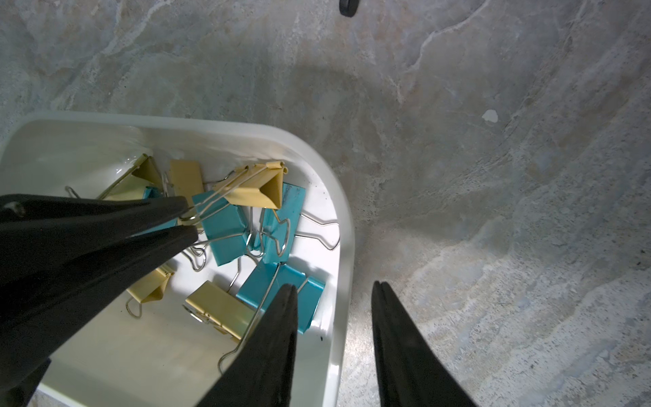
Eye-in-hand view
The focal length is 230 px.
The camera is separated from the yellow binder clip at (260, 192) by 17 cm.
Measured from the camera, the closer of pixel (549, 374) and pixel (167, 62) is pixel (549, 374).
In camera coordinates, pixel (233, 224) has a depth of 17 cm.
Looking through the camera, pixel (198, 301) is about 18 cm away.
